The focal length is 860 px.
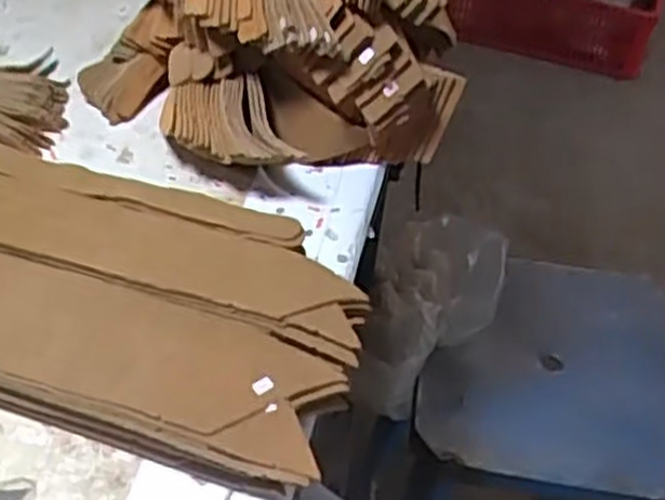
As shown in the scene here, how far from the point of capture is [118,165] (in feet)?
1.60

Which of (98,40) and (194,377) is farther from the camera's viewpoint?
(98,40)

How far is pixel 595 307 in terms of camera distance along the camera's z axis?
2.808 feet

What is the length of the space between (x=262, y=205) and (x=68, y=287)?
0.12 m

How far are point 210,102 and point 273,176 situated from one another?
0.05 metres

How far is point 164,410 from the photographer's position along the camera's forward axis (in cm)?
35.3

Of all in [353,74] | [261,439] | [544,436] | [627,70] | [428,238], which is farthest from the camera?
[627,70]

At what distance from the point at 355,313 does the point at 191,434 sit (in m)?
0.10

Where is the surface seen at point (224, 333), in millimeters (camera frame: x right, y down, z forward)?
(-47, 37, 382)

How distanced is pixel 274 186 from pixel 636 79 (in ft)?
5.58

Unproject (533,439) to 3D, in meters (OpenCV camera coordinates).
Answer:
(0.179, 0.169, 0.778)

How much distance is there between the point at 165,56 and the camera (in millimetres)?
510

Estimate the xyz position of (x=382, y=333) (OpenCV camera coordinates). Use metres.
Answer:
(0.045, 0.075, 0.780)

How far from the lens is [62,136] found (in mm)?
499

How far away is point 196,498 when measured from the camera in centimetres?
36.0

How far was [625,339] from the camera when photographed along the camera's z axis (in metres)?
0.85

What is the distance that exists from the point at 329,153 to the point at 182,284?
134mm

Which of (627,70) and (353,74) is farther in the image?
(627,70)

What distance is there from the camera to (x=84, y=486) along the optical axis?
0.36m

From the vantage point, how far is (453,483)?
751 mm

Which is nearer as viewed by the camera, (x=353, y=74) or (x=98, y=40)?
(x=353, y=74)

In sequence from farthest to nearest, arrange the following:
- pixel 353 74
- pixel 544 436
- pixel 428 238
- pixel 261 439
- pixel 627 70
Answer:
1. pixel 627 70
2. pixel 428 238
3. pixel 544 436
4. pixel 353 74
5. pixel 261 439

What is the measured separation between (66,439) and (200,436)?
2.51 inches
